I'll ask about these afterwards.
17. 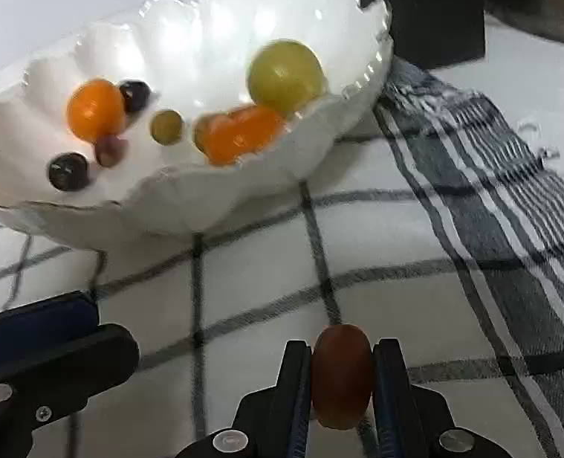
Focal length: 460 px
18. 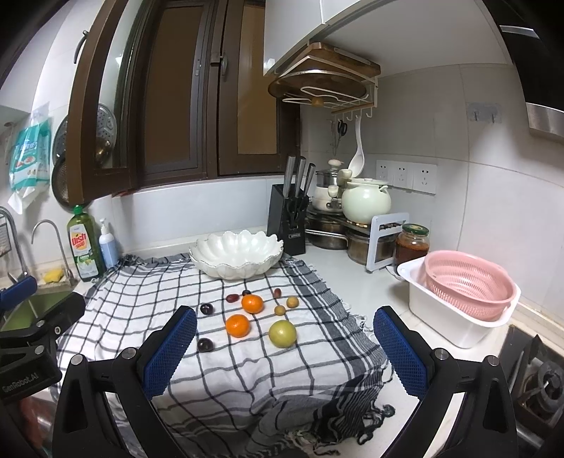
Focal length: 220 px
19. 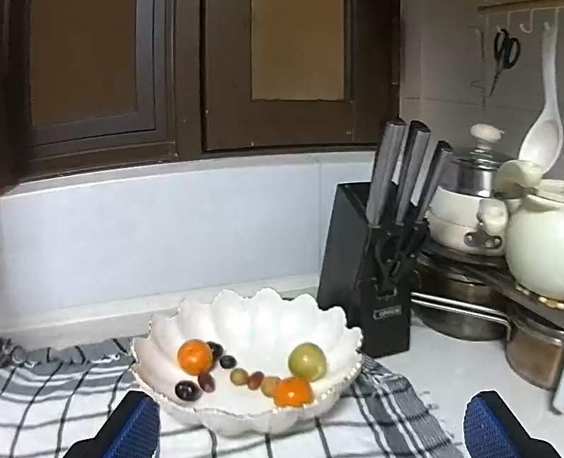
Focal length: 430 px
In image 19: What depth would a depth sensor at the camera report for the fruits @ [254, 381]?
The depth is 50.9 centimetres.
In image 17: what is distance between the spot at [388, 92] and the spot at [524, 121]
approx 9.3 centimetres
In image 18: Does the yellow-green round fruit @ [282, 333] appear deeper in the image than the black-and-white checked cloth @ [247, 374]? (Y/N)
Y
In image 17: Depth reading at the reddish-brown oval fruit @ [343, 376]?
Estimated at 11.5 centimetres.
